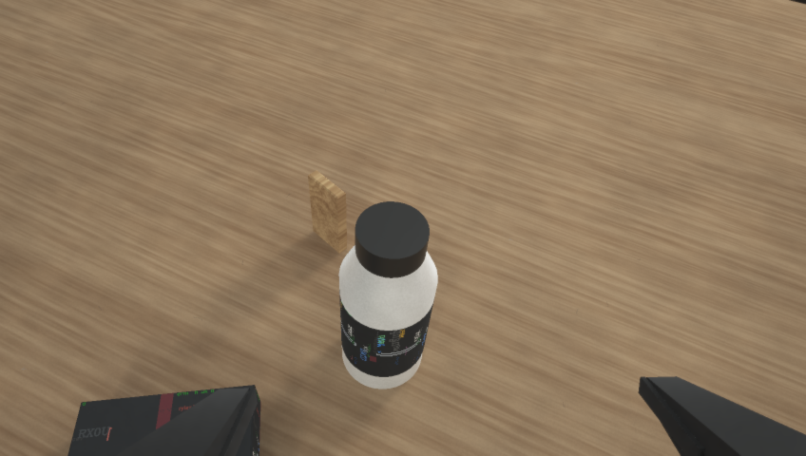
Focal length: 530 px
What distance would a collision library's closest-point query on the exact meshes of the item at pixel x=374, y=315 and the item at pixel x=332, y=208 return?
0.049 m.
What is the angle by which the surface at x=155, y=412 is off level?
0°.
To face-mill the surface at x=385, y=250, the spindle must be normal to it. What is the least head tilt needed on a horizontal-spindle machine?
90°.
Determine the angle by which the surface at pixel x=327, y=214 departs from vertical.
0°.
